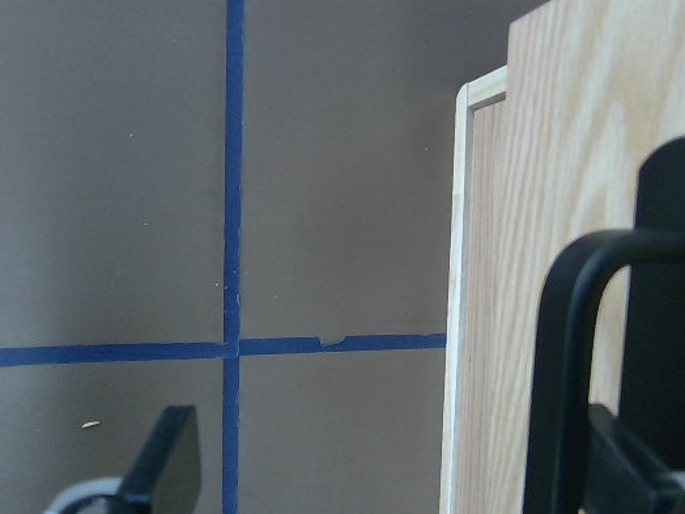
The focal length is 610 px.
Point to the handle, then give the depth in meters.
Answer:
(554,421), 0.136 meters

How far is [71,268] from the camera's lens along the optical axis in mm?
340

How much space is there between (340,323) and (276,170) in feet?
0.34

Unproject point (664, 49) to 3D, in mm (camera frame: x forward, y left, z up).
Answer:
(171, -89, 57)

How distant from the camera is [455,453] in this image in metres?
0.39

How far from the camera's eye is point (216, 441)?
14.47 inches

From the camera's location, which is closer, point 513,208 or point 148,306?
point 513,208

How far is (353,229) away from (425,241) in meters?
0.05

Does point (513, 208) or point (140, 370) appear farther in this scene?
point (140, 370)

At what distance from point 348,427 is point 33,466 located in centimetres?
18.6

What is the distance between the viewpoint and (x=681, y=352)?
0.491ft

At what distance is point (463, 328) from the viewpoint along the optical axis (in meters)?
0.38

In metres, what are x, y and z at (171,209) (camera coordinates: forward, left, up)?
(0.352, 0.098, 0.027)

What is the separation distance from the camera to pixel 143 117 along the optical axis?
13.59 inches

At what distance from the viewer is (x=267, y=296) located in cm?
37.0

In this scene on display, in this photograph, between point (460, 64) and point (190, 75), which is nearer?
point (190, 75)

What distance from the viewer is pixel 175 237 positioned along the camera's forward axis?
354mm

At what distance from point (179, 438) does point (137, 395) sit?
247mm
